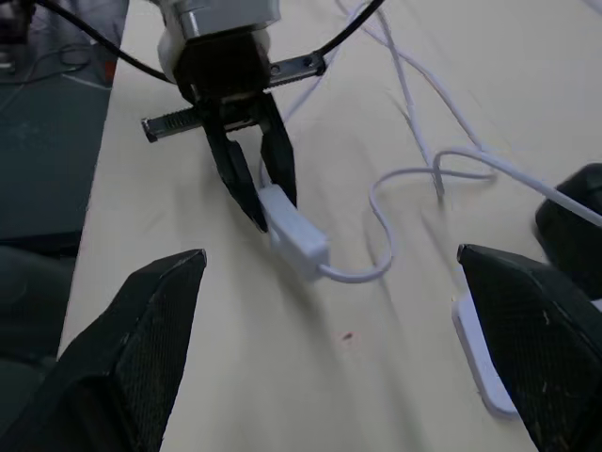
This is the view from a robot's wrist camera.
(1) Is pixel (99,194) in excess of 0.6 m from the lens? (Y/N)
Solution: N
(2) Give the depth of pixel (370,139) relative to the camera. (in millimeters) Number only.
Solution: 339
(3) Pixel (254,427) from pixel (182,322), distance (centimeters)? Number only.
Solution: 13.9
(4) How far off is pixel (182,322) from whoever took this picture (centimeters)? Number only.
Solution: 8.4
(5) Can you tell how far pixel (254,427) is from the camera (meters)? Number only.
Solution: 0.195
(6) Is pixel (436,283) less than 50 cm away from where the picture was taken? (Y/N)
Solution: Y
